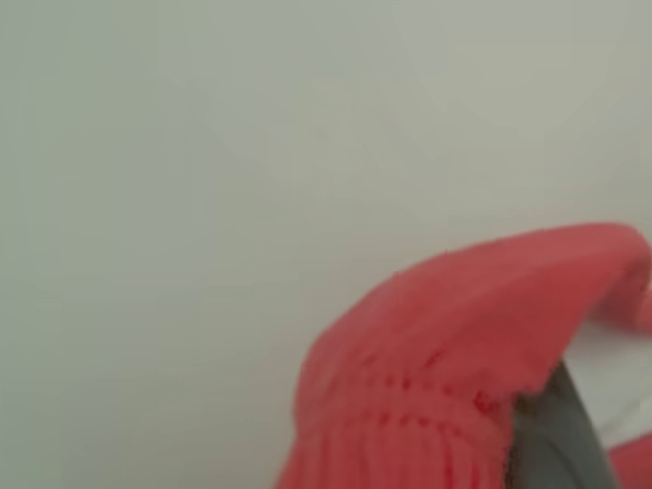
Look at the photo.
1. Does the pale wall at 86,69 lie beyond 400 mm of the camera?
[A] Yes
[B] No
[B]
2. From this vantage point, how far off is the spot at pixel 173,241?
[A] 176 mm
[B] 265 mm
[B]
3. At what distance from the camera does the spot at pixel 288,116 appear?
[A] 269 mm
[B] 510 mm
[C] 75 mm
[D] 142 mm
[A]
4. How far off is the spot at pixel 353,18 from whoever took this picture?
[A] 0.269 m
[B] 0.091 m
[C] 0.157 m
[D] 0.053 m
[A]
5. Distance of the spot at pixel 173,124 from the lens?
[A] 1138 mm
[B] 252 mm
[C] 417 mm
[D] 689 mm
[B]
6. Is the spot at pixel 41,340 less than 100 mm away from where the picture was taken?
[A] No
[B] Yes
[A]
